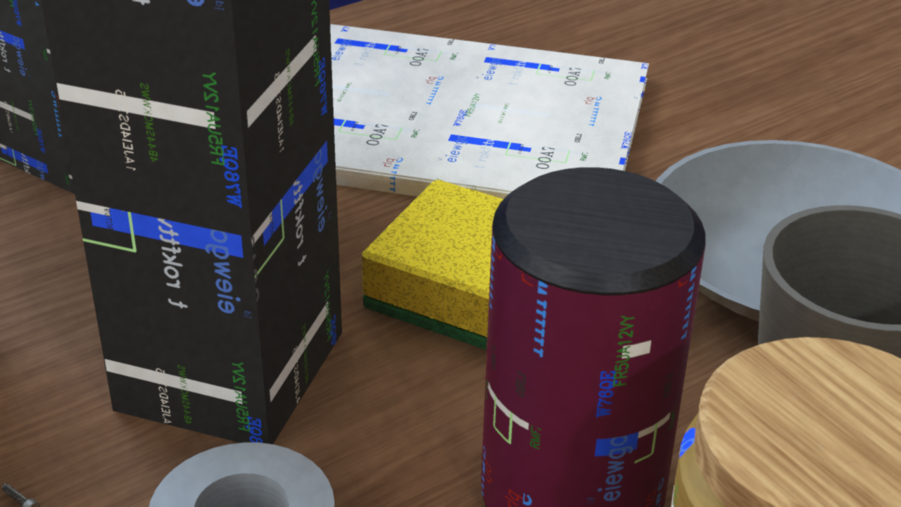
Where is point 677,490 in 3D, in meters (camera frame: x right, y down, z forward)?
(0.061, 0.064, 0.364)

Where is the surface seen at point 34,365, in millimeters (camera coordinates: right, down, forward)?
(-167, 45, 541)

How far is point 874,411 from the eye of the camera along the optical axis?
1.152ft

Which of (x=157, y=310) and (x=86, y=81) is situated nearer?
(x=86, y=81)

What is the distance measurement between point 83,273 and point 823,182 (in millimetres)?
340

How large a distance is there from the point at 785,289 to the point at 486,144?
0.262m

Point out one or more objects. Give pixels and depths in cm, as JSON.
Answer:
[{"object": "can", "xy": [587, 339], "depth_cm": 40.4}]

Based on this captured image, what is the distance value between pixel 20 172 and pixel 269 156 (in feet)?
0.839

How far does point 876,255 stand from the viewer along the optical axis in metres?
0.470

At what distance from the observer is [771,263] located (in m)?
0.438

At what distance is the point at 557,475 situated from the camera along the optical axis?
1.439 feet

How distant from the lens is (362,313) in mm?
572

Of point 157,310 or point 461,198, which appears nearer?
point 157,310

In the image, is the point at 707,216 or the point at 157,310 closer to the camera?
the point at 157,310

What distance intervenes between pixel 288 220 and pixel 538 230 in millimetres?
106

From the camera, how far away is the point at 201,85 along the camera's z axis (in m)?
0.418

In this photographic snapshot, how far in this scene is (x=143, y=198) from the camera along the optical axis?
452mm

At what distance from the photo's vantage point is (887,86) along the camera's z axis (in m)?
0.741
